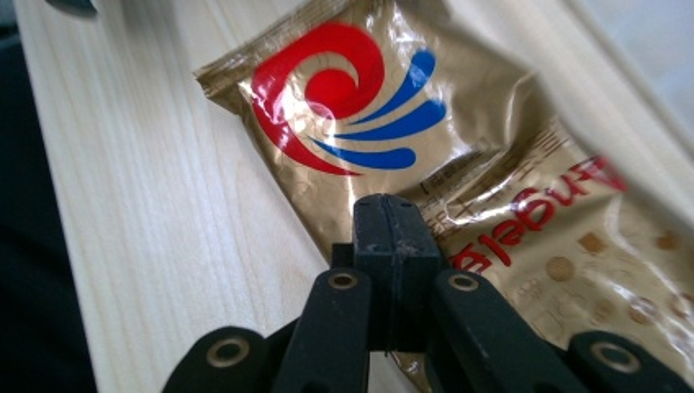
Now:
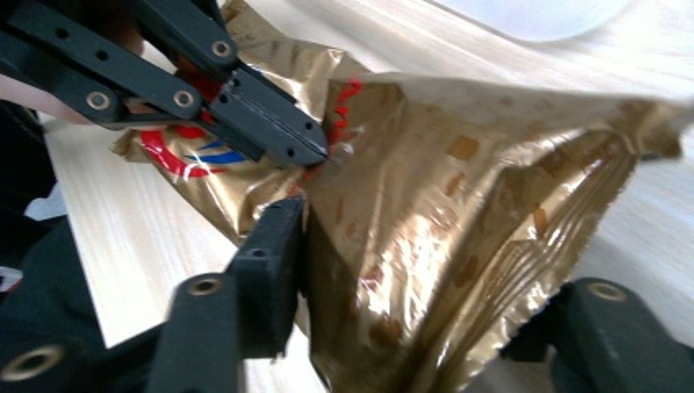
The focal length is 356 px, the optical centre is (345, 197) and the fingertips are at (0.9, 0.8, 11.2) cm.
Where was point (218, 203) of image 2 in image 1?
[342, 214]
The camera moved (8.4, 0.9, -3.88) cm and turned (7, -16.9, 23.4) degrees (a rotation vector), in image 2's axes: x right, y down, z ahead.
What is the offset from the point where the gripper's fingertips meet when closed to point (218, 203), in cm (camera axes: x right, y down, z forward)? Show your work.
Match in image 1: (342, 214)
Lens distortion: small
Without the rotation = (342, 214) rotated by (-7, 16.9, -23.4) degrees = (464, 237)
Parallax in x = 464 − 218 = 246 px
Pixels from centre = 464 − 345 = 119 px
Depth = (focal length × move right − pixels from centre × move ahead) ÷ parallax = (356 × 8.4 − 119 × (-3.88)) ÷ 246 = (2990.4 − (-461.72)) ÷ 246 = 3452.12 ÷ 246 = 14.0 cm
Right of the camera = (x − centre x) × depth ÷ focal length = (218 − 345) × 14.0 ÷ 356 = -5.0 cm
Down from the camera = (y − centre y) × depth ÷ focal length = (203 − 197) × 14.0 ÷ 356 = 0.2 cm
From the fingertips = (right, down, depth) − fingertips = (-5.0, 0.2, 14.0) − (0.9, 0.8, 11.2) = (-5.9, -0.6, 2.8) cm
Between the fingers? no
